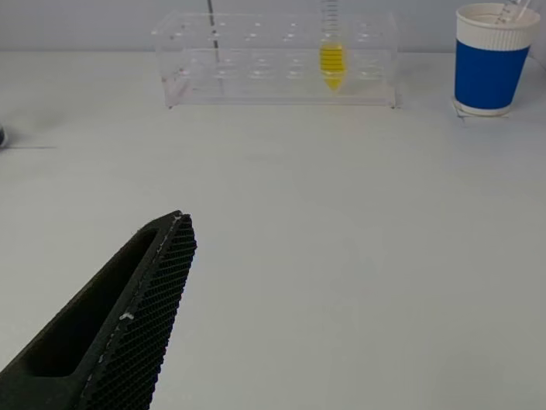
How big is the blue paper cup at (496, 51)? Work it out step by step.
Real size: about 11.0 cm
Opposite edges: (494, 115), (498, 3)
Size in the image = sqrt((498 - 494)^2 + (115 - 3)^2) = 112 px
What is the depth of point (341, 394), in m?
0.25
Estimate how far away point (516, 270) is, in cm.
32.4
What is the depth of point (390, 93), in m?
0.53
